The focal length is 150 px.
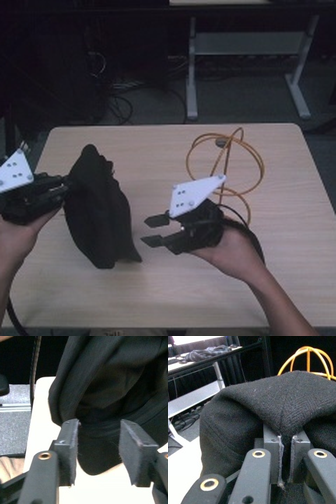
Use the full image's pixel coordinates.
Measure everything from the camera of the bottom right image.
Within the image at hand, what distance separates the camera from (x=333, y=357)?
3.782 ft

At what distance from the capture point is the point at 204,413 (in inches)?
5.09

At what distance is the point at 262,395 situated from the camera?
100 mm

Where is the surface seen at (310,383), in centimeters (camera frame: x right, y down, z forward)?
(4.5, -2.8, 11.2)

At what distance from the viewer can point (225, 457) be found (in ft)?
0.391

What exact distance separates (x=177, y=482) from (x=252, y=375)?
1469mm

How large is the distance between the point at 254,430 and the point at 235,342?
67.85 inches

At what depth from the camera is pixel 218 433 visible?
116 mm

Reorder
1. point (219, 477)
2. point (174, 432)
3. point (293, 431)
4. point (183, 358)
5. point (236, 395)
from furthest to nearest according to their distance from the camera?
point (174, 432) > point (183, 358) > point (236, 395) > point (293, 431) > point (219, 477)

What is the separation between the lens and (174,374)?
105.7cm

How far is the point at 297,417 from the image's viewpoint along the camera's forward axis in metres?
0.085

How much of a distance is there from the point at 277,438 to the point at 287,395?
1.18 inches

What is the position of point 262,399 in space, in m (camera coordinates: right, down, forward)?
(0.007, -0.013, 0.096)

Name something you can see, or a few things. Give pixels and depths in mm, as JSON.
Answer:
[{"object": "cap", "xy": [314, 406], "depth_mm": 86}]

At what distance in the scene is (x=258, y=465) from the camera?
6.6cm

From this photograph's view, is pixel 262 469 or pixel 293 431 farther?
pixel 293 431

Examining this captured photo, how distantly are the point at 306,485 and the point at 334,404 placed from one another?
48mm

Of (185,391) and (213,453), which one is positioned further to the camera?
(185,391)
